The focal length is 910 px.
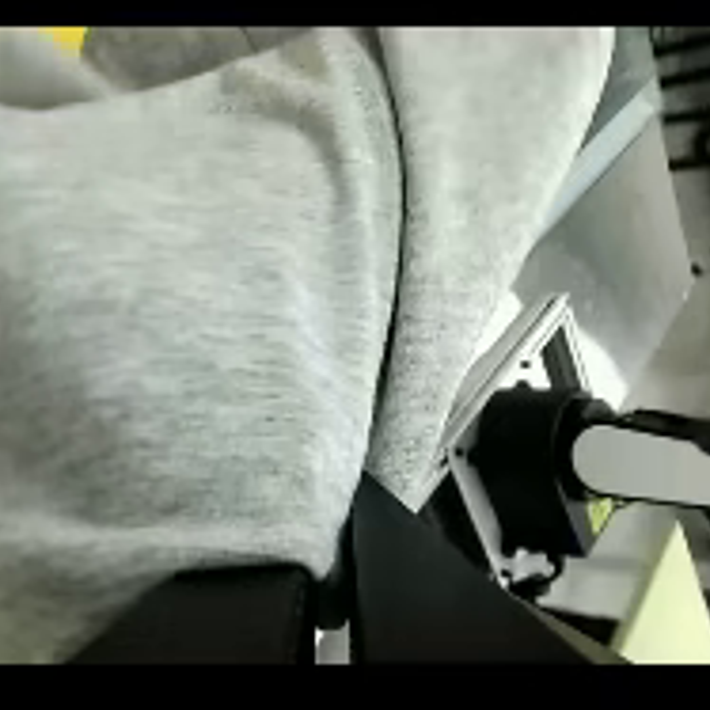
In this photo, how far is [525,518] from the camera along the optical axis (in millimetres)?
766

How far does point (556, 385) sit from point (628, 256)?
228 mm

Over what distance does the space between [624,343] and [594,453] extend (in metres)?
0.37

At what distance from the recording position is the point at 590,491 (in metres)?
0.72

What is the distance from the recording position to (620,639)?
92.3 centimetres

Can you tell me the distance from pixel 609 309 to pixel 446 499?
375 mm

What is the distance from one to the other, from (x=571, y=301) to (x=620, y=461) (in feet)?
0.93

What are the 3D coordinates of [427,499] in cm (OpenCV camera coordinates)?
(5.7, 11.5, 72.6)

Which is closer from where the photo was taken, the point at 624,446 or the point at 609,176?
the point at 624,446

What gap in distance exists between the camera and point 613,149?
3.294 ft

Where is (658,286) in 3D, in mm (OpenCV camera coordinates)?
(369, -83, 1120)

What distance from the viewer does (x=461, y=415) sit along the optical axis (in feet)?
2.51

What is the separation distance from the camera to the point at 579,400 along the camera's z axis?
0.74 meters

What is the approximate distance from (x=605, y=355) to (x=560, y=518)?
0.31 metres

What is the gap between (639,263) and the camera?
1077 millimetres

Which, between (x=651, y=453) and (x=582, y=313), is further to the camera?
(x=582, y=313)

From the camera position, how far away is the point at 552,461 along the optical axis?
0.72 meters

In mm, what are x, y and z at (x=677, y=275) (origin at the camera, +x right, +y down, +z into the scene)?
(406, -100, 1161)

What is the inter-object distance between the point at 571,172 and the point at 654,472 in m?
0.37

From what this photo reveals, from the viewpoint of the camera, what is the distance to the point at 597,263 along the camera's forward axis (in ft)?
3.26
